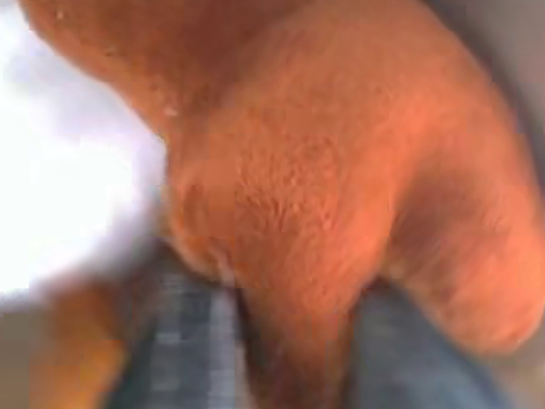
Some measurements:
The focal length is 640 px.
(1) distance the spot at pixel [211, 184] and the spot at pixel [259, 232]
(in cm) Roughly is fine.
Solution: 1 centimeter
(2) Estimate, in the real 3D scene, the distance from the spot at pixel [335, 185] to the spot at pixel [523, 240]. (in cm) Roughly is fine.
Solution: 4 centimeters
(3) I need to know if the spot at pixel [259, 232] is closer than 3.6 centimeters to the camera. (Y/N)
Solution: N
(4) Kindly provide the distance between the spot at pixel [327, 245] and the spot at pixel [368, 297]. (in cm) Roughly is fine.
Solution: 1 centimeter
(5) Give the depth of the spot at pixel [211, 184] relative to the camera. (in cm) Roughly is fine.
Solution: 8 centimeters
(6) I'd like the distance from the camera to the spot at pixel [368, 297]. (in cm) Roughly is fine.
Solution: 8 centimeters
